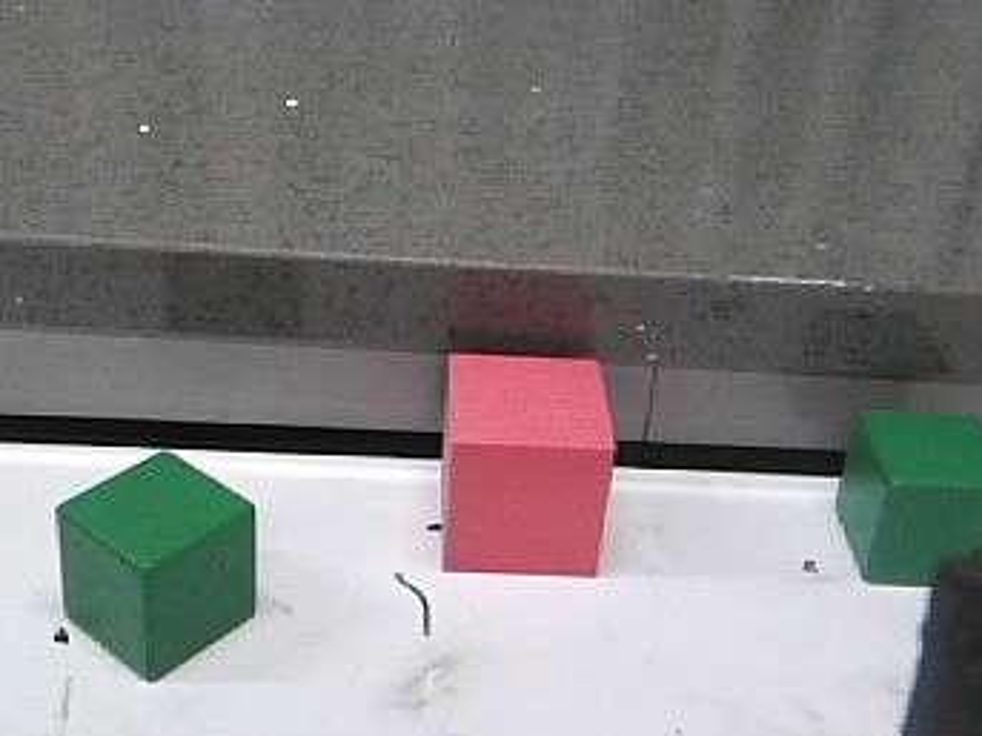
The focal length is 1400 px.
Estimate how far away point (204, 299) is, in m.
0.55
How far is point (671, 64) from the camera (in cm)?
74.9
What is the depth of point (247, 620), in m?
0.50
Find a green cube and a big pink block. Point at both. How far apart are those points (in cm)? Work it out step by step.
Green cube: at (156, 545), depth ≈ 45.4 cm
Big pink block: at (531, 445), depth ≈ 49.9 cm
Offset in the image plane ≈ 12.7 cm
Depth offset = 49.9 − 45.4 = 4.5 cm
Distance = √(offset in the image plane² + depth offset²) = √(12.7² + 4.5²) = 13.5 cm
